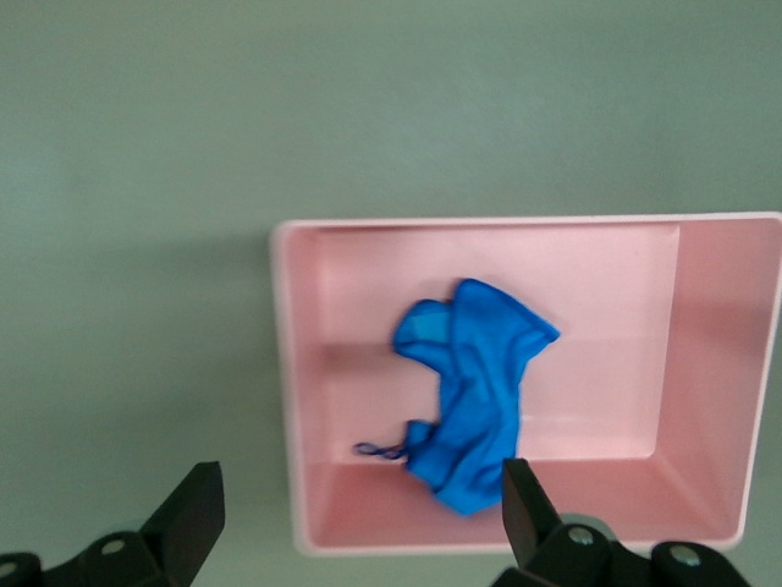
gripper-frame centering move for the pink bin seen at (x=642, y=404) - Right: 23.5 cm, then down: 6.7 cm
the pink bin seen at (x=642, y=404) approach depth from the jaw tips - 24.8 cm
